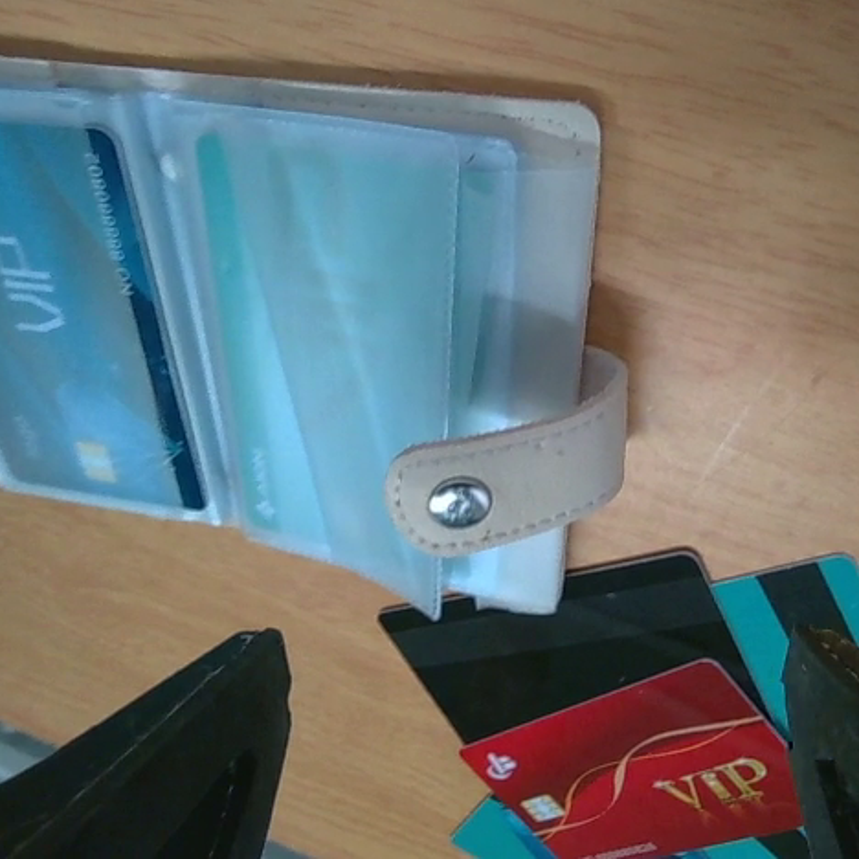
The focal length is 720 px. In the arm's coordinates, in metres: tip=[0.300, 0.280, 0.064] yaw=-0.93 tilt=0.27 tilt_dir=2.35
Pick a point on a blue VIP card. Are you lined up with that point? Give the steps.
Blue VIP card: at (52, 300)
Spot straight below the gripper: (587, 521)
Error right in the image ≈ -0.114 m
Error up in the image ≈ 0.028 m
Image right, in the arm's axes = (cos(yaw), sin(yaw)) = (cos(-0.93), sin(-0.93)) = (0.598, -0.802)
Image up, in the arm's axes = (-sin(yaw), cos(yaw)) = (0.802, 0.598)
Move = error right × image right + error up × image up = -0.114 × (0.598, -0.802) + 0.028 × (0.802, 0.598) = (-0.046, 0.108) m
New position = tip + move = (0.300, 0.280) + (-0.046, 0.108) = (0.254, 0.388) m
Distance to move = √((-0.046)² + 0.108²) = 0.117 m
Lined up (within 0.02 m)? 0.117 ≥ 0.02, so no
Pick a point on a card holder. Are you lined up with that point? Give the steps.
Card holder: at (366, 263)
Spot straight below the gripper: (587, 521)
Error right in the image ≈ -0.042 m
Error up in the image ≈ 0.040 m
Image right, in the arm's axes = (cos(yaw), sin(yaw)) = (cos(-0.93), sin(-0.93)) = (0.598, -0.802)
Image up, in the arm's axes = (-sin(yaw), cos(yaw)) = (0.802, 0.598)
Move = error right × image right + error up × image up = -0.042 × (0.598, -0.802) + 0.040 × (0.802, 0.598) = (0.007, 0.058) m
New position = tip + move = (0.300, 0.280) + (0.007, 0.058) = (0.307, 0.338) m
Distance to move = √(0.007² + 0.058²) = 0.058 m
Lined up (within 0.02 m)? 0.058 ≥ 0.02, so no
